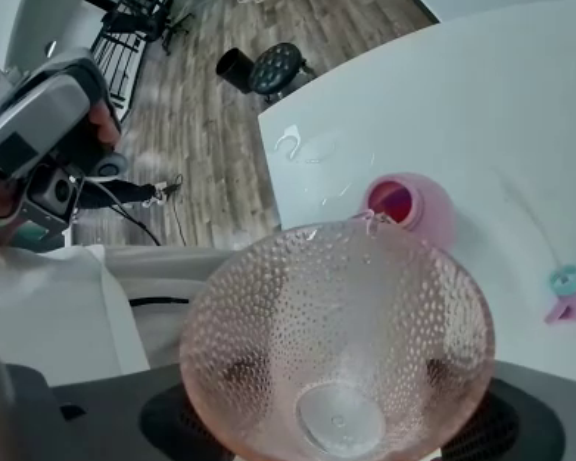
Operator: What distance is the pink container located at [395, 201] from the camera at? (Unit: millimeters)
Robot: 97 mm
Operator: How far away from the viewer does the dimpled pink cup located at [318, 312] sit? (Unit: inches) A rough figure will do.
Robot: 3 in
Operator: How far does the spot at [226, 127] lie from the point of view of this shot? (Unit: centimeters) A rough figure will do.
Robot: 169 cm
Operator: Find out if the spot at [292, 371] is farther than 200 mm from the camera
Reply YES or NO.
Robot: NO
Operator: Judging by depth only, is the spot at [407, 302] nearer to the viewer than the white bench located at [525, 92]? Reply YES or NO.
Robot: YES
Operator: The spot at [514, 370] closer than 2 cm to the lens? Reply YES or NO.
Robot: NO
